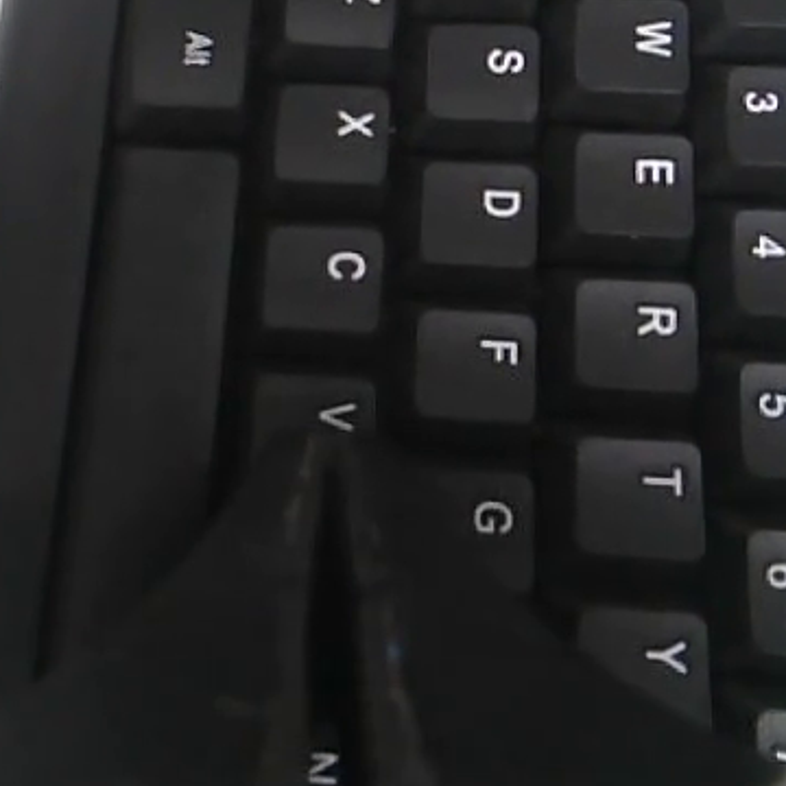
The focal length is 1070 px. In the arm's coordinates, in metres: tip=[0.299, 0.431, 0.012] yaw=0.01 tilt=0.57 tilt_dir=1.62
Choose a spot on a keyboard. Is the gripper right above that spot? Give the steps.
Keyboard: at (494, 68)
Going straight down, the gripper lands at: (328, 564)
Offset right in the image ≈ 0.021 m
Offset up in the image ≈ 0.063 m
Image right, in the arm's axes = (cos(yaw), sin(yaw)) = (cos(0.01), sin(0.01)) = (1.000, 0.010)
Image up, in the arm's axes = (-sin(yaw), cos(yaw)) = (-0.010, 1.000)
Move = offset right × image right + offset up × image up = 0.021 × (1.000, 0.010) + 0.063 × (-0.010, 1.000) = (0.020, 0.063) m
Target = tip + move = (0.299, 0.431) + (0.020, 0.063) = (0.319, 0.494) m
Distance to move = √(0.020² + 0.063²) = 0.066 m
Lined up (within 0.02 m)? 0.066 ≥ 0.02, so no
